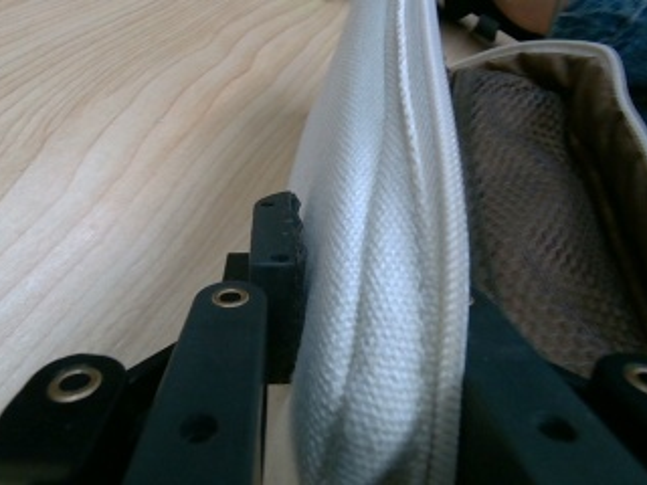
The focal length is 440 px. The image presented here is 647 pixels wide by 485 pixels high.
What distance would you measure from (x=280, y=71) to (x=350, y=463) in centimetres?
23.2

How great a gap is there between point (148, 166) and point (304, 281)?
12.1 centimetres

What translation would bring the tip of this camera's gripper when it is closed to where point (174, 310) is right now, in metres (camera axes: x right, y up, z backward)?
(-0.052, -0.022, -0.037)

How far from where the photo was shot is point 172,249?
16.1 cm

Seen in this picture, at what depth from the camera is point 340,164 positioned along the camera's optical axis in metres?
0.090

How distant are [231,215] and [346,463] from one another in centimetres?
12.9

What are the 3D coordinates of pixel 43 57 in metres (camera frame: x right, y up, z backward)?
(-0.128, 0.085, -0.189)

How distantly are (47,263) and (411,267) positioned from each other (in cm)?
12.4

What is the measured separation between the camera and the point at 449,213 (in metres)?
0.080

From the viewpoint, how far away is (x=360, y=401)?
0.069 meters

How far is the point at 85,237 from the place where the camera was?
15.0 cm

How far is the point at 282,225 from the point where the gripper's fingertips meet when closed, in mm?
21

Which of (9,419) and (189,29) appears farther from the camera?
(189,29)

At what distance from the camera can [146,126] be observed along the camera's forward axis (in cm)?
19.1

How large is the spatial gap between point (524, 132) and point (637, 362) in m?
0.132

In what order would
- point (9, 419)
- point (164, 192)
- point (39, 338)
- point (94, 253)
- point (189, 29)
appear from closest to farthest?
point (9, 419) < point (39, 338) < point (94, 253) < point (164, 192) < point (189, 29)

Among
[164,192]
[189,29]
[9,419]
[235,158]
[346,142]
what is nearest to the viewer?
[9,419]

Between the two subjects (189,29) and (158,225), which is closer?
(158,225)

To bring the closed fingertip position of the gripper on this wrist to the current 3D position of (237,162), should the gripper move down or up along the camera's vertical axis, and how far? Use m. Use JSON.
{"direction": "up", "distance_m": 0.039}

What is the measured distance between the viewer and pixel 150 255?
15.6 centimetres

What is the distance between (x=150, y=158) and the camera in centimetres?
18.1

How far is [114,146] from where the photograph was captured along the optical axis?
0.177 meters

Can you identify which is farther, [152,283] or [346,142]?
[152,283]

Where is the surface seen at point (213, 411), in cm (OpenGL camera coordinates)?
(-1.4, -2.1, -5.3)

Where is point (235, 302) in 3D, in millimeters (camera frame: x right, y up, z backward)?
(-16, -11, -77)

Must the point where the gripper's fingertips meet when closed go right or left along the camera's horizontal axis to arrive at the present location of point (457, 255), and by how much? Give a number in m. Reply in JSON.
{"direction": "right", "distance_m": 0.023}

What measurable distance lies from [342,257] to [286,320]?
0.017 meters
